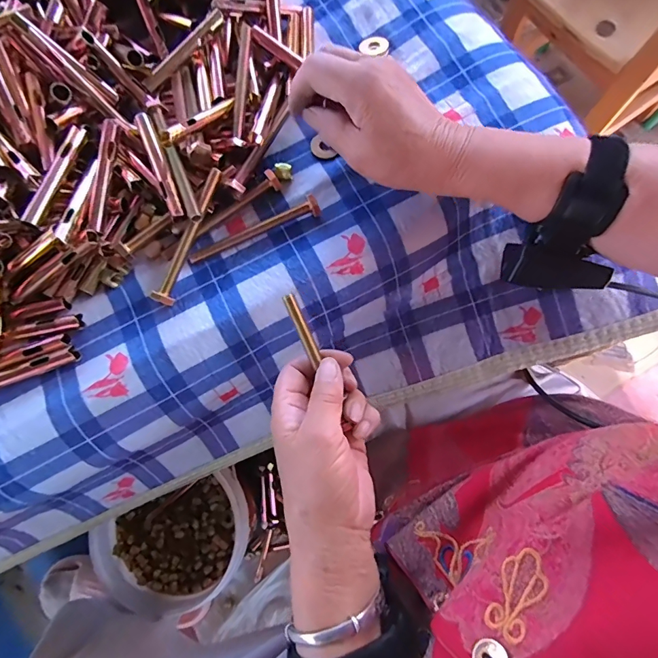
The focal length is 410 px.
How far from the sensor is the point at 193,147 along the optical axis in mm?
299

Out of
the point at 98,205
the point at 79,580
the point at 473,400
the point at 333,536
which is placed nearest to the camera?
the point at 333,536

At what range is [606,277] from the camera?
11.72 inches

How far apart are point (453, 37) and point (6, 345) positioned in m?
0.423

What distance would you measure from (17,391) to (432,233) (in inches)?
12.83

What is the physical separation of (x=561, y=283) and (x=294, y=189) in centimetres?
21.5

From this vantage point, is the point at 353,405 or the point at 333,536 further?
the point at 353,405

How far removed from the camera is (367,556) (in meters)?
0.247

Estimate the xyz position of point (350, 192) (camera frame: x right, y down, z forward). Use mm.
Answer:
(17, -107, 324)

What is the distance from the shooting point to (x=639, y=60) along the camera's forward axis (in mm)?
615

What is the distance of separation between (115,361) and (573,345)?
36.0cm

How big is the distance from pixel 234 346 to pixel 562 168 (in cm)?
24.7

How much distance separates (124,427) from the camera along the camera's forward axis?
0.296 metres

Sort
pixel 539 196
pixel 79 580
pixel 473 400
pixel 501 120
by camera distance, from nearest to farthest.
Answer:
pixel 539 196
pixel 501 120
pixel 473 400
pixel 79 580

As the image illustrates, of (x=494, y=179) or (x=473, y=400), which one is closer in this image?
(x=494, y=179)

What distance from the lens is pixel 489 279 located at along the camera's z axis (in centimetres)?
35.7

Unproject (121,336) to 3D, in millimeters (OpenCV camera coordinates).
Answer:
(-151, 5, 301)

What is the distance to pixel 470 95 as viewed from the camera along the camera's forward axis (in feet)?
1.100

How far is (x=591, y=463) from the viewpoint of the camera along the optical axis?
0.222 m

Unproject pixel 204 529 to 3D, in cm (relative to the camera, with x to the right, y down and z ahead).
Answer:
(-18.3, 29.4, 60.6)

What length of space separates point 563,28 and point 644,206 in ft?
1.969

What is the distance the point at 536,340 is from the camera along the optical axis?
35.2 centimetres
